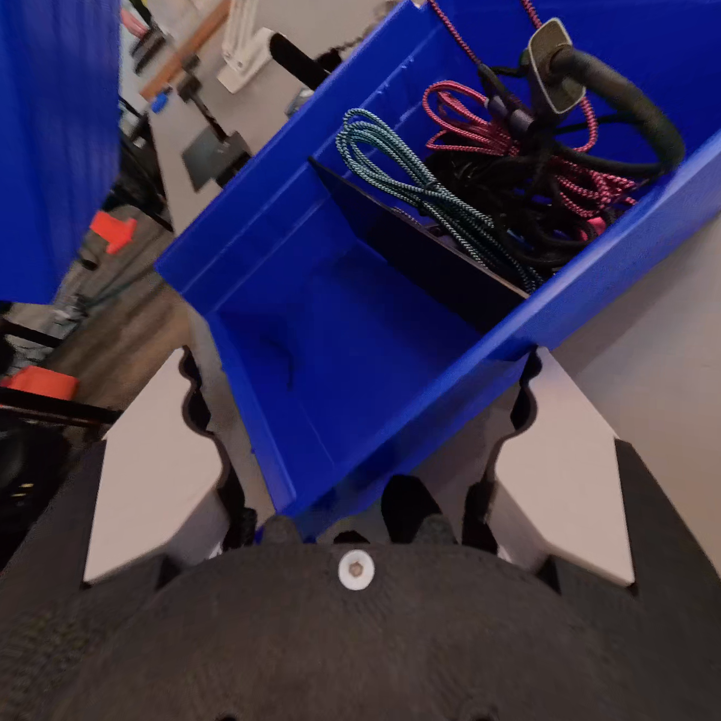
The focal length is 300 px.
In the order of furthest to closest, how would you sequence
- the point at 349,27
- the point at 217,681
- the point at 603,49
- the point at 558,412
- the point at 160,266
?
the point at 349,27 → the point at 160,266 → the point at 603,49 → the point at 558,412 → the point at 217,681

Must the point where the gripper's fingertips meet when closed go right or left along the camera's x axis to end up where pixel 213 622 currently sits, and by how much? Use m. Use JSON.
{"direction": "left", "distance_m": 0.022}

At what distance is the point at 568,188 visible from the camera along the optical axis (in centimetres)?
15.1

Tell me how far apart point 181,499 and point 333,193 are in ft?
0.755

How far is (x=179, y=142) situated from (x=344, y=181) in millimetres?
830

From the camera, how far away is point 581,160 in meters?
0.133

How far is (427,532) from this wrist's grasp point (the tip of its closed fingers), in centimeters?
10.7

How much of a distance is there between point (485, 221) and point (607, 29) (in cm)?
9.9

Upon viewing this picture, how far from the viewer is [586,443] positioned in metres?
0.077

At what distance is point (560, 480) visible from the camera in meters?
0.068

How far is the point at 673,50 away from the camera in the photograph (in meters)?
0.134

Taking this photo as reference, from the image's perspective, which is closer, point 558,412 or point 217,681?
point 217,681

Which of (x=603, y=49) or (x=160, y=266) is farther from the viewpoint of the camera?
(x=160, y=266)

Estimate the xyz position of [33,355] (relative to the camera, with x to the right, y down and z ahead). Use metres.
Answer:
(-2.799, -0.047, 2.593)

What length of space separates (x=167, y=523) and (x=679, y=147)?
0.164 meters

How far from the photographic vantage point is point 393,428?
104 millimetres

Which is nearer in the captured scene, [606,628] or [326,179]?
[606,628]

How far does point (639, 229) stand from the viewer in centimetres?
9.7

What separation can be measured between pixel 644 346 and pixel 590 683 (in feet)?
0.550

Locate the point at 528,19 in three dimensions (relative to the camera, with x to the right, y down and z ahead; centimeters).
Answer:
(9.4, -19.2, 17.0)

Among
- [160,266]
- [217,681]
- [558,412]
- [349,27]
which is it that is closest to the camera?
[217,681]

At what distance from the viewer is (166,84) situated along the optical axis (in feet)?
3.592

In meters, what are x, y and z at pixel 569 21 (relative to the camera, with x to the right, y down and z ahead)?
(0.110, -0.179, 0.160)

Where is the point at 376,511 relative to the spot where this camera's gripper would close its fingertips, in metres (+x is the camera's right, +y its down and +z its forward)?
(0.009, 0.106, 0.029)

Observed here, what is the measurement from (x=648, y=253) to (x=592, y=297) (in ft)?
0.103

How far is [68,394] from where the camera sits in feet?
6.541

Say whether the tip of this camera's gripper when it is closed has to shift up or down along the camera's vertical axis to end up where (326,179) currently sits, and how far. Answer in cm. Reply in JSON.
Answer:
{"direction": "up", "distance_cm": 11.7}
